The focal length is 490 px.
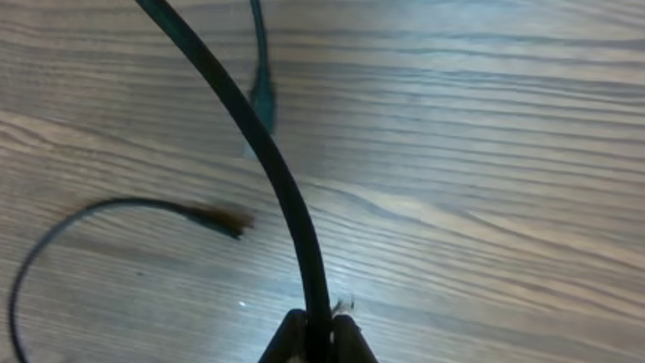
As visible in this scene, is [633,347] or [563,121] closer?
[563,121]

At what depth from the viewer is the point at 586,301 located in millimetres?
307

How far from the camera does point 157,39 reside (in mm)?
265

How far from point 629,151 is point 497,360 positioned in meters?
0.157

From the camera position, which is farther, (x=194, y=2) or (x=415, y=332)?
(x=415, y=332)

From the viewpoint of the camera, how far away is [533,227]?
29.2 cm

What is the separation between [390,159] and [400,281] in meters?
0.081

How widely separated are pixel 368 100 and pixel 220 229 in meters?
0.119

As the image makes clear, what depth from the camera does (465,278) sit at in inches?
12.01

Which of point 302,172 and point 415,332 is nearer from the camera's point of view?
point 302,172

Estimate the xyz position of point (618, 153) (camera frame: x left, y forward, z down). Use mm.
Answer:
(-171, 276, -16)

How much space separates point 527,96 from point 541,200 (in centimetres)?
6.4

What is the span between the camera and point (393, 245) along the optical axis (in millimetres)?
299

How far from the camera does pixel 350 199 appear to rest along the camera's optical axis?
0.954 feet

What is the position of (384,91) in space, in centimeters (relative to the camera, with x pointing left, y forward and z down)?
(-3.5, 27.0, -5.0)

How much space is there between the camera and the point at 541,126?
272mm

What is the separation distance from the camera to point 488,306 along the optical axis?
1.019 ft

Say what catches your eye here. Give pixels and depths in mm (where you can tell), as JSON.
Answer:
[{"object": "small plug", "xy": [230, 217], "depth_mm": 298}, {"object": "cable", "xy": [233, 102]}]
